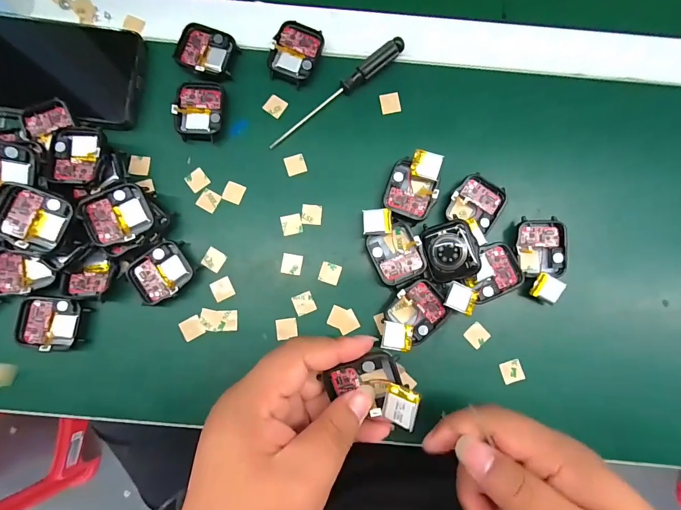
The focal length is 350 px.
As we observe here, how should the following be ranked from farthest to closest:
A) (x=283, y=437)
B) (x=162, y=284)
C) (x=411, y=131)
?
(x=411, y=131), (x=162, y=284), (x=283, y=437)

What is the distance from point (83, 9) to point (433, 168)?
310mm

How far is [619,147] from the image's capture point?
11.87 inches

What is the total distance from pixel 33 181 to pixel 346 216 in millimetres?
220

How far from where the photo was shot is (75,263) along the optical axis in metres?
0.255

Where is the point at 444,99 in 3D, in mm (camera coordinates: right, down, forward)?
(86, -129, 288)

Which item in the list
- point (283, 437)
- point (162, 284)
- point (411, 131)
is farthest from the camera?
point (411, 131)

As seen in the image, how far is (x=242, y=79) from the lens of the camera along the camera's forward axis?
0.279 meters

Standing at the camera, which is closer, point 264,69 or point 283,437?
point 283,437

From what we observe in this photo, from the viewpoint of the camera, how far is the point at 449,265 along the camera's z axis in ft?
0.829

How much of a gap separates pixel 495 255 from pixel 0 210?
13.25 inches

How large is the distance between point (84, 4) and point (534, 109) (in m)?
0.383

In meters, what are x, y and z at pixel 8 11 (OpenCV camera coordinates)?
(-0.258, -0.190, 0.271)

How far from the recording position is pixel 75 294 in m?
0.252

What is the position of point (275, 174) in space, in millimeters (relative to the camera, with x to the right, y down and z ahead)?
(-51, -64, 276)

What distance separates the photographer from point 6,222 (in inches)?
8.84

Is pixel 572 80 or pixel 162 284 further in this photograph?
pixel 572 80

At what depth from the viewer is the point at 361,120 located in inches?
11.04

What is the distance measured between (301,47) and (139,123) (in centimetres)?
14.2

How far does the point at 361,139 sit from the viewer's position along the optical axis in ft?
0.915

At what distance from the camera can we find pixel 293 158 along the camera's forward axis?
10.91 inches

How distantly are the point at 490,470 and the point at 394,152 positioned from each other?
22.0cm
